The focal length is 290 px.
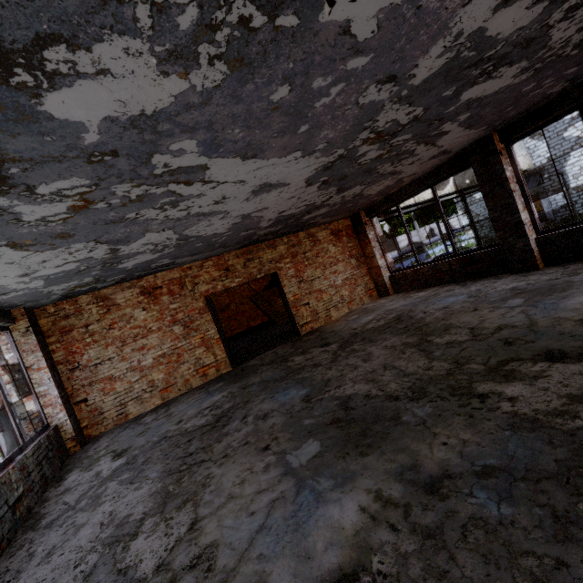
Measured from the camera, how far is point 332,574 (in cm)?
173

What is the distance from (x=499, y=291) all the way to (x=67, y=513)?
7943mm

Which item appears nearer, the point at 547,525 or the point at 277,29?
the point at 547,525

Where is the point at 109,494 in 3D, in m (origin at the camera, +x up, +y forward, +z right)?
(-2.59, 3.72, -2.32)

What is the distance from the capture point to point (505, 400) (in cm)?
266

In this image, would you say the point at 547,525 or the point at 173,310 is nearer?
the point at 547,525

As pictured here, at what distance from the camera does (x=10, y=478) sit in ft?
12.8

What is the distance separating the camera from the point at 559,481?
1763mm

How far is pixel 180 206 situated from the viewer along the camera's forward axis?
3.96 m

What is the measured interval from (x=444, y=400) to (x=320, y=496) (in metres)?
1.59

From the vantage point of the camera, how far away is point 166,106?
209 cm

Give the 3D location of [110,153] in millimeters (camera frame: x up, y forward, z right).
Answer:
(1123, 2371, -1471)

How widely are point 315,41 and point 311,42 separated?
36 mm

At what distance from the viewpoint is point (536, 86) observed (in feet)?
15.0

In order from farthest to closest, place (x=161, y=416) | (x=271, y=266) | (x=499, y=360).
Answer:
(x=271, y=266) → (x=161, y=416) → (x=499, y=360)

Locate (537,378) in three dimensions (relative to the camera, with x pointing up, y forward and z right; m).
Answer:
(-0.83, 2.80, 2.36)

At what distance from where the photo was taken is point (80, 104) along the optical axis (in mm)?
1815

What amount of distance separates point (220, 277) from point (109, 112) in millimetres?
6631

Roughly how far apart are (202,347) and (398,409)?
6.04 metres

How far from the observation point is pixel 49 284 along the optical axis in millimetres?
5219

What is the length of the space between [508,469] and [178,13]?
11.1ft

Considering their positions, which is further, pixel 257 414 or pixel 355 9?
pixel 257 414

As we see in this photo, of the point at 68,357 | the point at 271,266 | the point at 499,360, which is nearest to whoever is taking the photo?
the point at 499,360
